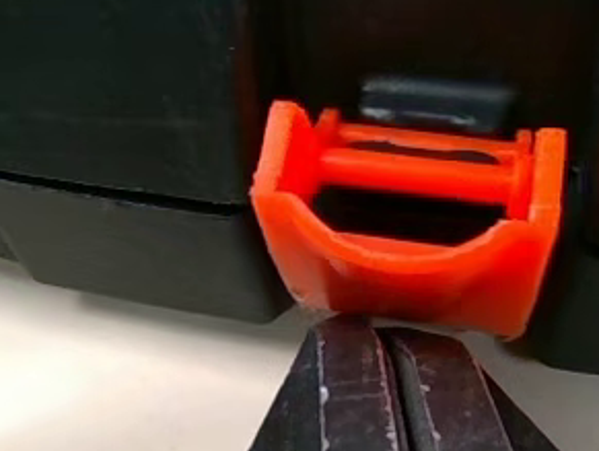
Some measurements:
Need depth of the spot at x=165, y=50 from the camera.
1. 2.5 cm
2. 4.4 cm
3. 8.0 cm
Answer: 3
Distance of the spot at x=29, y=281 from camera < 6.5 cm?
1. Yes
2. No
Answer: 2
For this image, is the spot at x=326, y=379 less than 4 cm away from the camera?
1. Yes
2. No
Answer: 2
